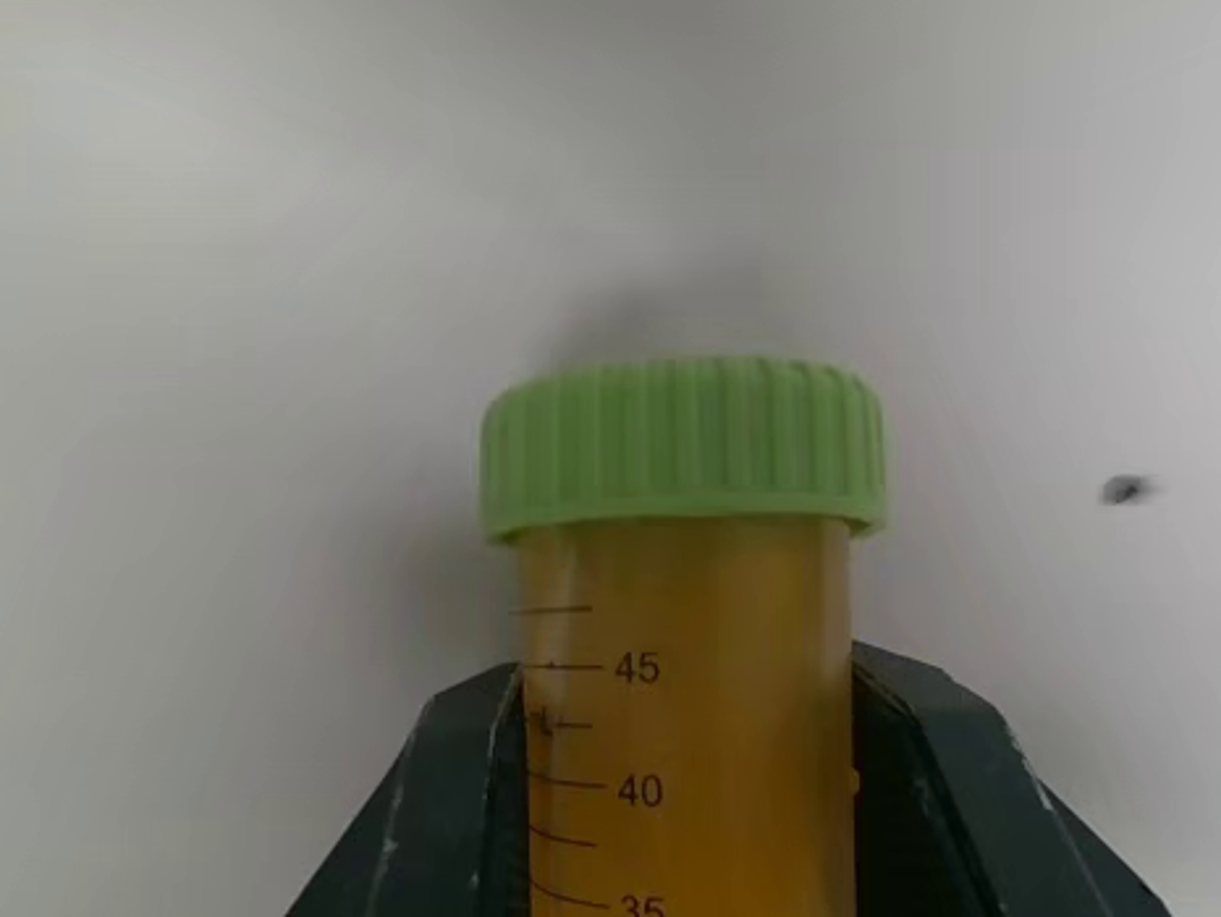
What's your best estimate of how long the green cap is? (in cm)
3.4 centimeters
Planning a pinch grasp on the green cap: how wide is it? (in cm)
1.2 centimeters
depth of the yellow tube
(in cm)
8.0 centimeters
